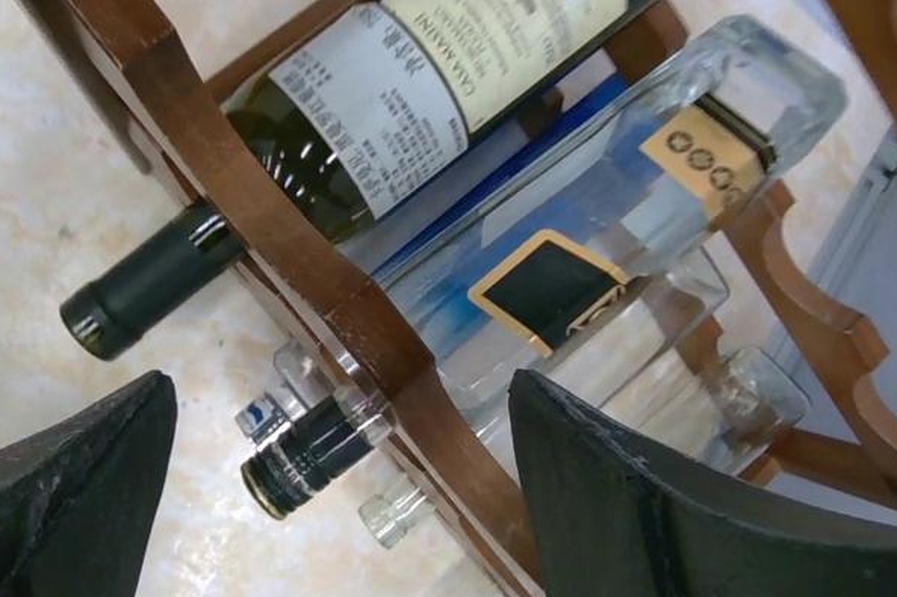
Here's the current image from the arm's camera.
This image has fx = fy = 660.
After turning the image 90 degrees clockwise, is the brown label at (x=701, y=153) above or below the white label at (x=362, y=80)? Below.
If this shot were printed on clear film and looked at from the front, would the white label at (x=362, y=80) appear on the right or left of the brown label at (x=701, y=153)? Left.
